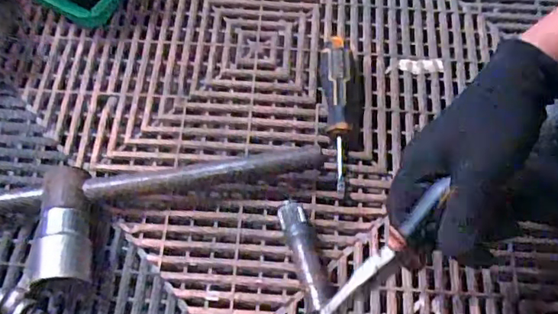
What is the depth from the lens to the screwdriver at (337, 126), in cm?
50.2
